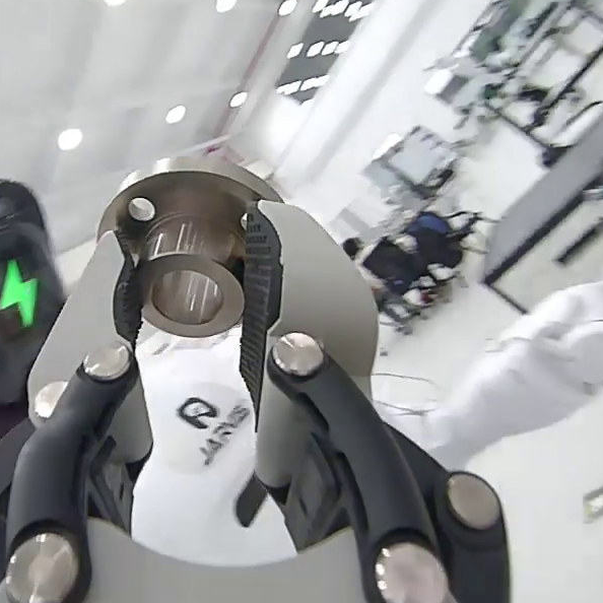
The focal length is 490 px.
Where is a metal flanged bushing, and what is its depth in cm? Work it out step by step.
Pixel: (179, 215)
Edge pixels: (102, 215), (241, 262)
Apparent size = sqrt((241 - 102)**2 + (262 - 215)**2) = 147 px
True size ~ 4.0 cm
Distance from the camera = focal length * true size / apparent size = 490 * 4.0 / 147 = 13.3 cm
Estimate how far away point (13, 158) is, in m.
4.665
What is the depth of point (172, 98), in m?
5.991
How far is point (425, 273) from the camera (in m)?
3.880
